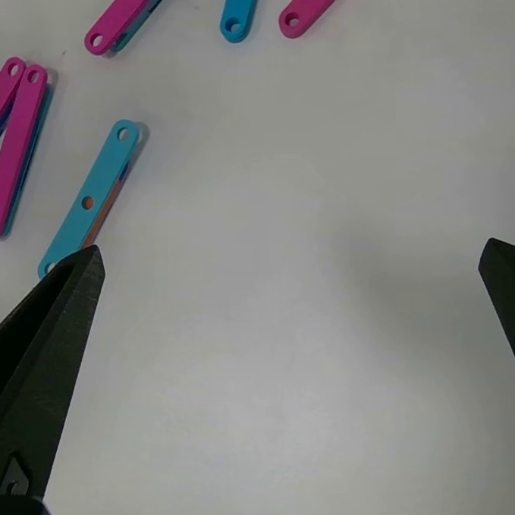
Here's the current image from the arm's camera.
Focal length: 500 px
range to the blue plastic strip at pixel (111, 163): 318 mm
